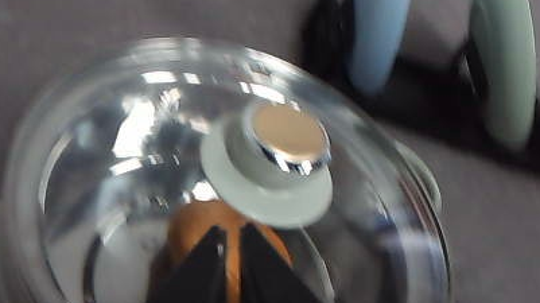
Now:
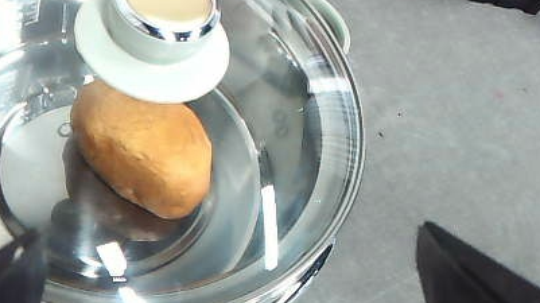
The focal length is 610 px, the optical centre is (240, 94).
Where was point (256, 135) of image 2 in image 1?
[334, 279]
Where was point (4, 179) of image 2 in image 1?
[97, 275]
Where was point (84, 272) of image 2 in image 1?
out of view
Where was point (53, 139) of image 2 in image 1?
[145, 249]
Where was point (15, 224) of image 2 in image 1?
out of view
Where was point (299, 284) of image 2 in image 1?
out of view
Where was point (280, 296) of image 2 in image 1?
out of view
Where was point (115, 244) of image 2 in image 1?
out of view
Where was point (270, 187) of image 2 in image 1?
out of view
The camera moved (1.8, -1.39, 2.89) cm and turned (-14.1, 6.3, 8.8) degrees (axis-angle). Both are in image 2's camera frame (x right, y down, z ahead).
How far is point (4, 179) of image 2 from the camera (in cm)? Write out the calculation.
In image 1: (97, 275)
Lens distortion: small
With the camera's turn undone = (97, 275) rotated by (14.1, -6.3, -8.8) degrees = (50, 147)
Shift in x = 50 - 4 = 46 px
Pixels from centre = 50 - 240 = -190 px
Depth = (focal length · move right - pixels from centre · move ahead) / shift = (610 · 1.8 - (-190) · 2.89) / 46 = (1098 - (-549.1)) / 46 = 1647.1 / 46 = 35.8 cm
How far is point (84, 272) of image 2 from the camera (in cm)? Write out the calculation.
In image 1: out of view, so can't triangulate
Estimated depth ≈ 34.5 cm
